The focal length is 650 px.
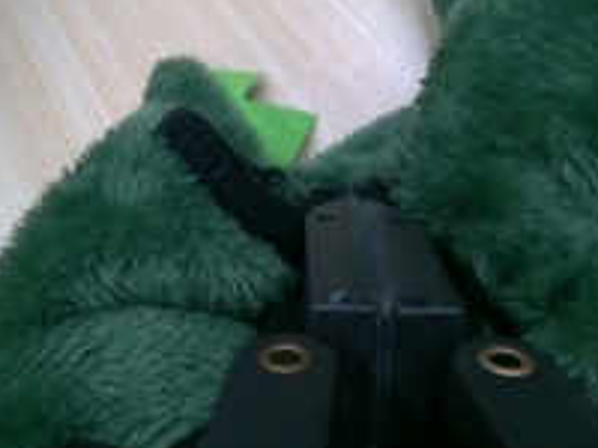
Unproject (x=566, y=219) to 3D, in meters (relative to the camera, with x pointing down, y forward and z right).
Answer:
(-0.001, 0.093, 0.038)

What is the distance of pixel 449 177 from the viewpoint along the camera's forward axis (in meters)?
0.10

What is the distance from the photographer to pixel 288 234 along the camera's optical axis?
0.303 feet

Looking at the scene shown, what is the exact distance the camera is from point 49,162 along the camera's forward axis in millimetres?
151

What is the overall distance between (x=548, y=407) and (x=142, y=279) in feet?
0.17

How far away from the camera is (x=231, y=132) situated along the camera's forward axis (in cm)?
10.5

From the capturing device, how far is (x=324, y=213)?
94 mm

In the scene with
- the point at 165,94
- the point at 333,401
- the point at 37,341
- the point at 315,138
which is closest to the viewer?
the point at 333,401

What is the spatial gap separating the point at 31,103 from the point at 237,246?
3.79 inches

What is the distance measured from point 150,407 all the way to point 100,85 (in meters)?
0.10

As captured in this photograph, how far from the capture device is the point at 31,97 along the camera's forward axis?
0.16 metres

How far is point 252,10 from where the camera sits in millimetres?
162

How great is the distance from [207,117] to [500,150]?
4.5 cm

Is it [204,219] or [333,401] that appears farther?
[204,219]

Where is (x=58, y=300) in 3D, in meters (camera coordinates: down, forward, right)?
(0.010, 0.086, -0.032)

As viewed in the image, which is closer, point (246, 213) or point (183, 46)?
point (246, 213)

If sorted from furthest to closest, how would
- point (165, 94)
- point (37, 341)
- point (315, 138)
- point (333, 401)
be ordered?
point (315, 138), point (165, 94), point (37, 341), point (333, 401)

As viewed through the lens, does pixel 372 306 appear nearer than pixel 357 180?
Yes

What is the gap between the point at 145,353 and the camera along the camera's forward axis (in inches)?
3.19

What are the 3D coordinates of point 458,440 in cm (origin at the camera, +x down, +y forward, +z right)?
(2.3, 6.9, 1.7)

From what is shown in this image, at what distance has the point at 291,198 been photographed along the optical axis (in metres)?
0.10

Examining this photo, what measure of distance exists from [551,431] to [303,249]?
0.04 meters
